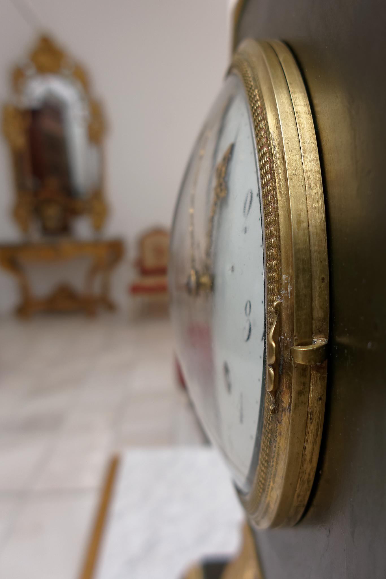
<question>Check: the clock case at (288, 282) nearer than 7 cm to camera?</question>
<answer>No</answer>
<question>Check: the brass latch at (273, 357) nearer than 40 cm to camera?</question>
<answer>Yes</answer>
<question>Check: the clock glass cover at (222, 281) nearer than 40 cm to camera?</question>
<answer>Yes</answer>
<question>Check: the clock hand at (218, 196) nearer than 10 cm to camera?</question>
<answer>No</answer>
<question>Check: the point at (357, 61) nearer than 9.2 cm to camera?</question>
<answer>No</answer>
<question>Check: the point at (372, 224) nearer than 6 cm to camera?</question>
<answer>No</answer>
